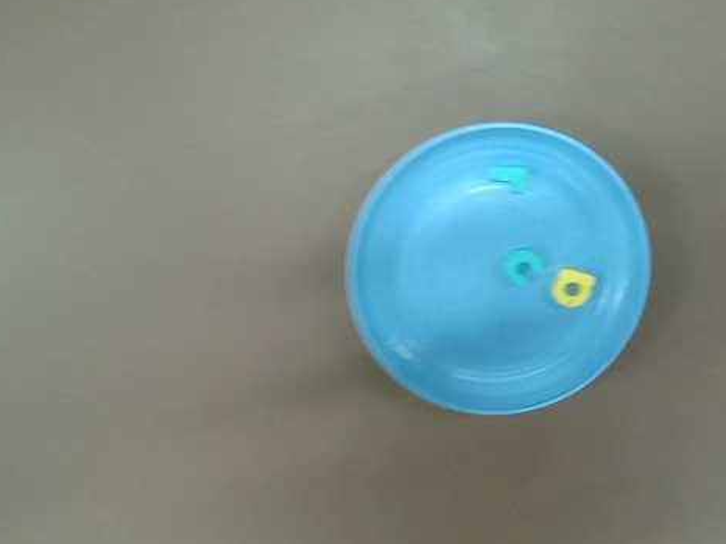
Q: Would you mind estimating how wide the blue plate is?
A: About 196 mm across.
